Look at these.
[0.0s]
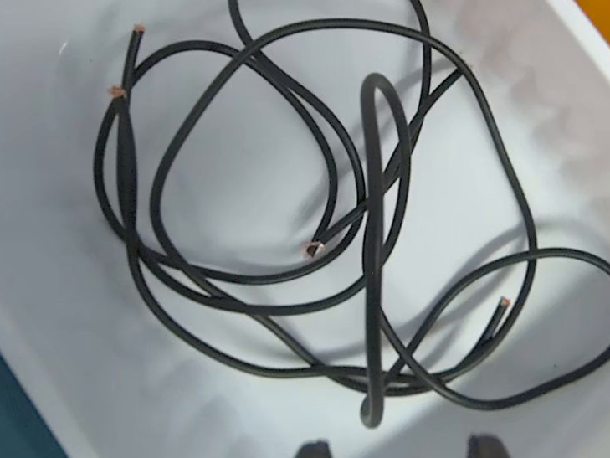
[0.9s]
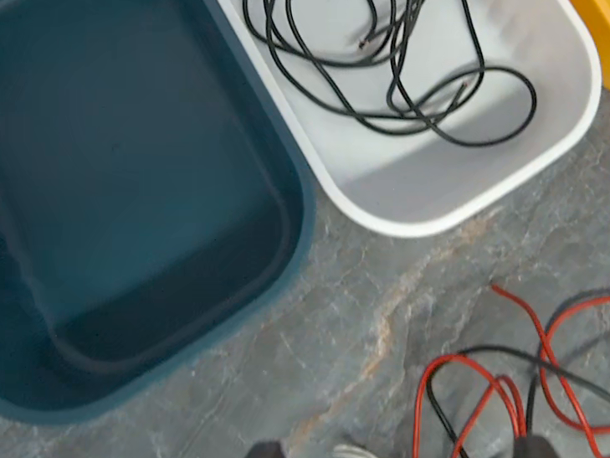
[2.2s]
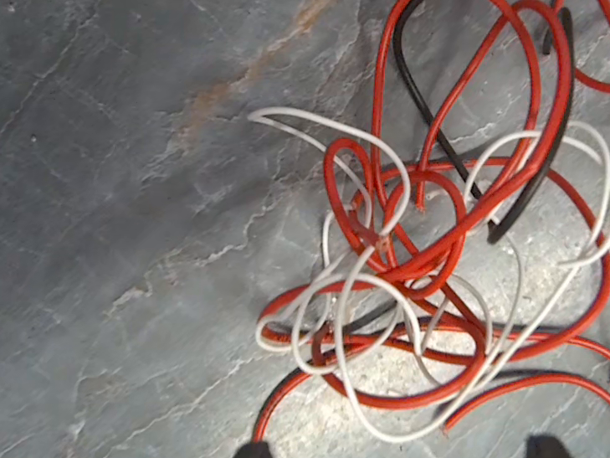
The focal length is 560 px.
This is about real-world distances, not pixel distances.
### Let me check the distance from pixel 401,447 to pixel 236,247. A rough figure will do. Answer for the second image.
5 inches.

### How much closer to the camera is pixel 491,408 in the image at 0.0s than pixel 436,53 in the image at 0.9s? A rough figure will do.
6 inches.

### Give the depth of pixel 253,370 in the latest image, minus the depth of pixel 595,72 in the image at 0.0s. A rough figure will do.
3 inches.

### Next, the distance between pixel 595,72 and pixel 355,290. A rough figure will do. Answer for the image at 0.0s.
4 inches.

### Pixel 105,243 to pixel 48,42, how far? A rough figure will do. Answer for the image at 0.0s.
3 inches.

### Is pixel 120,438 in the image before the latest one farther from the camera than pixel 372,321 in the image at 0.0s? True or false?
True.

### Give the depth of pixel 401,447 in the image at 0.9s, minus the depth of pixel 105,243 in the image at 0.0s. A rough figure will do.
4 inches.

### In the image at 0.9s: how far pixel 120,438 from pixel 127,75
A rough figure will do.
7 inches.

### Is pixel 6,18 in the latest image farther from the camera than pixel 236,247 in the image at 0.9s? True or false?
False.

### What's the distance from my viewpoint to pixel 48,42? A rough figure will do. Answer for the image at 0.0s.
8 inches.

